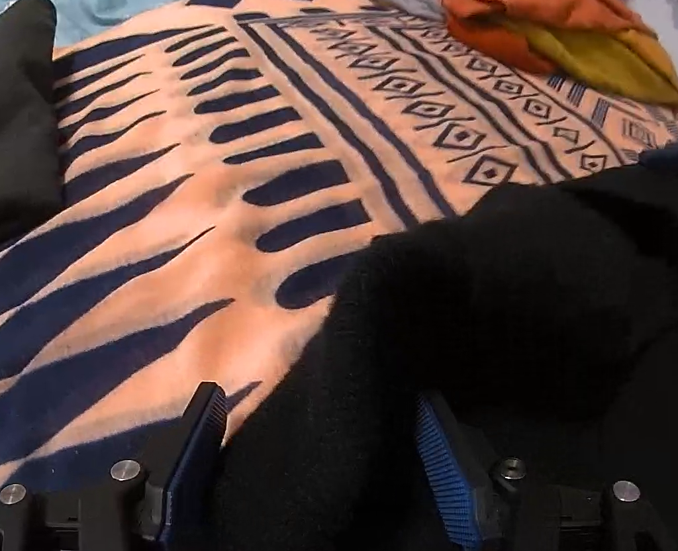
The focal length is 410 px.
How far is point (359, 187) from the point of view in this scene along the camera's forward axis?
0.196 metres

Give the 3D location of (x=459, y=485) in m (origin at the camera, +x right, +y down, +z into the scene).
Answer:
(0.025, 0.042, 0.072)

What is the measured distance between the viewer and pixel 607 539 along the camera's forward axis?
50 mm

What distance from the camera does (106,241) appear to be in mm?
166

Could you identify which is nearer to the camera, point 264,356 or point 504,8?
point 264,356

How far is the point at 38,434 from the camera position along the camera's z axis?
0.379ft

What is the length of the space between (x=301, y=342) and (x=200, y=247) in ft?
0.201

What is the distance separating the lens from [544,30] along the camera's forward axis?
29.9cm

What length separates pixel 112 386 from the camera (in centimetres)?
13.1

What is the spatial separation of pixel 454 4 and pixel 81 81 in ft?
1.085

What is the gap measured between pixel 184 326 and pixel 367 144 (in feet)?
0.446

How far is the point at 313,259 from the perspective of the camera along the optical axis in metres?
0.170

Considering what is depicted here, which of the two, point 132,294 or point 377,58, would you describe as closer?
point 132,294

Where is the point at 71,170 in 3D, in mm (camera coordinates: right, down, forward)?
(-151, -61, 190)

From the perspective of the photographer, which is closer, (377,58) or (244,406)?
(244,406)

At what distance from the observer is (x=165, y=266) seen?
0.532ft

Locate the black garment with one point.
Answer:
(516,351)

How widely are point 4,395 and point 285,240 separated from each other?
141mm
